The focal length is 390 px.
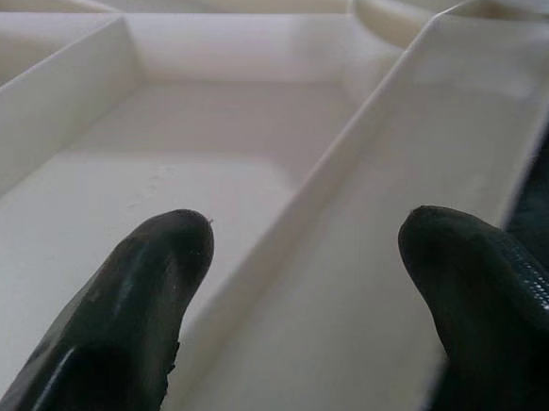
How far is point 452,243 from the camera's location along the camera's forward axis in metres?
0.079

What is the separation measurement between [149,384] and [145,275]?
0.060ft

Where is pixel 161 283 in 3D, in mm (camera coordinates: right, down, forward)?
(-21, 14, 70)

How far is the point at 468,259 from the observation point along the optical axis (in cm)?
7.3

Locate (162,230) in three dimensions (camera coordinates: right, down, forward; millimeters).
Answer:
(-23, 5, 80)

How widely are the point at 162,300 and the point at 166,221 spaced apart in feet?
0.064

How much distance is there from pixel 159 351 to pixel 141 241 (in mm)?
21

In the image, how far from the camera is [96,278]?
2.57 inches

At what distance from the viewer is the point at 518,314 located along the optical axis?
0.060 m

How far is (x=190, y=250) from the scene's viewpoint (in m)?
0.087

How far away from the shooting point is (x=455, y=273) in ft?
0.255

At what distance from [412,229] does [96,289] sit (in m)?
0.070

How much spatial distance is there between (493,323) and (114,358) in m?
0.062

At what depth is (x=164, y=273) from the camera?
7.2cm

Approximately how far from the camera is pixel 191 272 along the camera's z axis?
0.088m

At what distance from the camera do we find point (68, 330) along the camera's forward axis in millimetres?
57

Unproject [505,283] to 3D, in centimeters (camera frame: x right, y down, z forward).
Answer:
(3.9, 1.3, 6.4)
